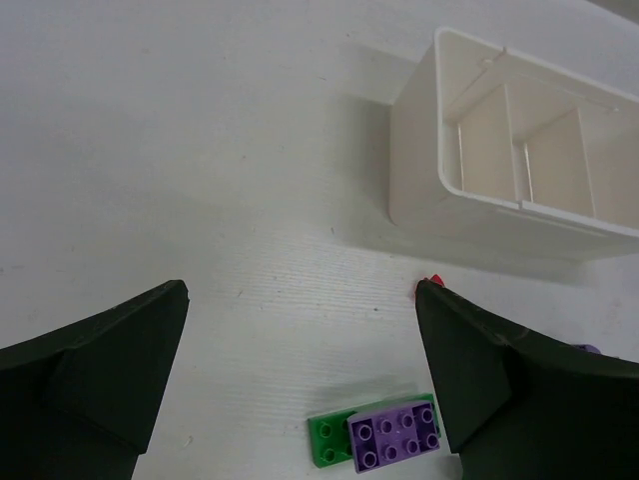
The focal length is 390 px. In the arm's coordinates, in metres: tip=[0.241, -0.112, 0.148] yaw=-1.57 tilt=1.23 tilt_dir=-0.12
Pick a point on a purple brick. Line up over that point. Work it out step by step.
Purple brick: pixel (389, 435)
Spot straight below the gripper: (248, 329)
Offset right in the image ≈ 0.091 m
Offset up in the image ≈ -0.069 m
Image right, in the arm's axes = (cos(yaw), sin(yaw)) = (cos(-1.57), sin(-1.57)) = (0.001, -1.000)
Image up, in the arm's axes = (-sin(yaw), cos(yaw)) = (1.000, 0.001)
Move = offset right · image right + offset up · image up = 0.091 · (0.001, -1.000) + (-0.069) · (1.000, 0.001) = (-0.069, -0.091) m
New position = tip + move = (0.241, -0.112) + (-0.069, -0.091) = (0.172, -0.203) m
Distance to move = √((-0.069)² + (-0.091)²) = 0.114 m
Already lined up (within 0.02 m)? 0.114 ≥ 0.02, so no
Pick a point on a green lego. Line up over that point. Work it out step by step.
Green lego: pixel (326, 429)
Spot straight below the gripper: (248, 329)
Offset right in the image ≈ 0.057 m
Offset up in the image ≈ -0.067 m
Image right, in the arm's axes = (cos(yaw), sin(yaw)) = (cos(-1.57), sin(-1.57)) = (0.001, -1.000)
Image up, in the arm's axes = (-sin(yaw), cos(yaw)) = (1.000, 0.001)
Move = offset right · image right + offset up · image up = 0.057 · (0.001, -1.000) + (-0.067) · (1.000, 0.001) = (-0.067, -0.057) m
New position = tip + move = (0.241, -0.112) + (-0.067, -0.057) = (0.174, -0.169) m
Distance to move = √((-0.067)² + (-0.057)²) = 0.088 m
Already lined up (within 0.02 m)? 0.088 ≥ 0.02, so no
